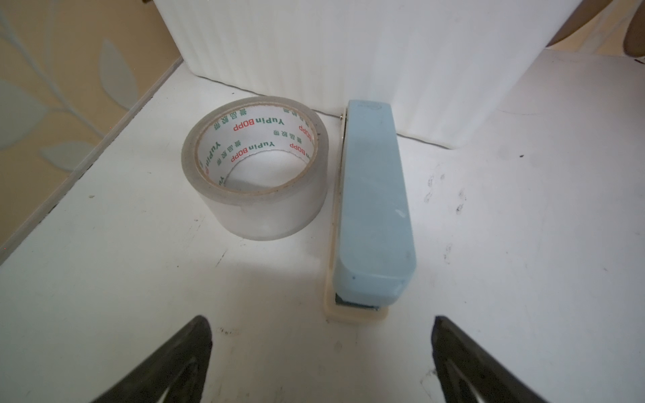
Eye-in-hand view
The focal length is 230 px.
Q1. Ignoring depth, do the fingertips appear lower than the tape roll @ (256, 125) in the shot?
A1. Yes.

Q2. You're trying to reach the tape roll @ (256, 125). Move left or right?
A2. Left.

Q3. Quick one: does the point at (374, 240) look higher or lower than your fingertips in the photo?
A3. The point at (374, 240) is higher in the photo.

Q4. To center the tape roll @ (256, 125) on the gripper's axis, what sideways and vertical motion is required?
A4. Go 5.2 centimeters left and 5.7 centimeters up.

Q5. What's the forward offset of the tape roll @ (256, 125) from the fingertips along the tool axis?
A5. 12.6 centimeters or so.

